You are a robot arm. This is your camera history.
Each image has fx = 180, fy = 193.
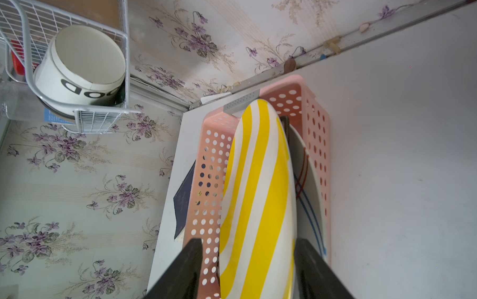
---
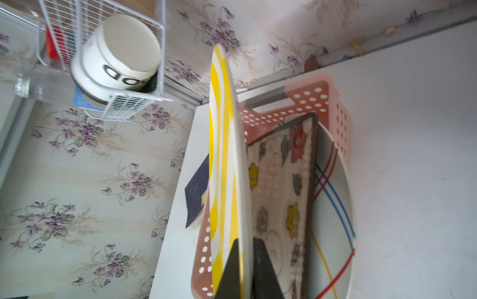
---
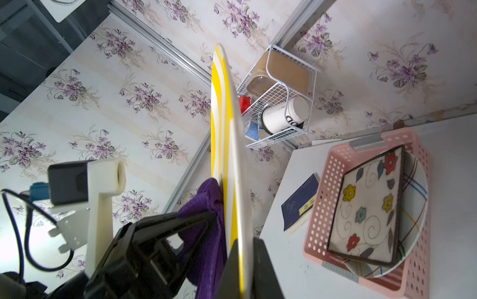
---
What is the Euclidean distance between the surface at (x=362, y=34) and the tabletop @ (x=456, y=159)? 30.2 centimeters
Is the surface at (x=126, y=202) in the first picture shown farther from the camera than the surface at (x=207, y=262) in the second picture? Yes
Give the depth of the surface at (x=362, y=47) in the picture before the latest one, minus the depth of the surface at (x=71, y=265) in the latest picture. -31.0 centimeters
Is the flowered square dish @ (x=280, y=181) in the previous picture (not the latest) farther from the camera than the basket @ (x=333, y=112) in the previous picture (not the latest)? Yes
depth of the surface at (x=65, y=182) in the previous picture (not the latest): 49.2 centimeters
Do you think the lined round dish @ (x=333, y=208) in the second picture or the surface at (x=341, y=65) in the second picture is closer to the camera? The lined round dish @ (x=333, y=208) in the second picture
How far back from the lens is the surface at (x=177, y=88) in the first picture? 57.4 centimeters
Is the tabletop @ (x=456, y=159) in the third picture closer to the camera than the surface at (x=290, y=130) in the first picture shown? No
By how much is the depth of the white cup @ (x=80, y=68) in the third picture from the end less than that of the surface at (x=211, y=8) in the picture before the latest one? 12.3 centimeters
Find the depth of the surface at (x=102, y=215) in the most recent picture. 15.4 centimeters
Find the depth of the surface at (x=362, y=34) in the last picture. 38.3 centimeters
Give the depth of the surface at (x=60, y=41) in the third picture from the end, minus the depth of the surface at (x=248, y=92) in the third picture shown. -34.4 centimeters
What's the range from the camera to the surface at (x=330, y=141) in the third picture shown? 69.2 centimeters
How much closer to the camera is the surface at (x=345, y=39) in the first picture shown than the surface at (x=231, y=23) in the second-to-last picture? 6.7 centimeters
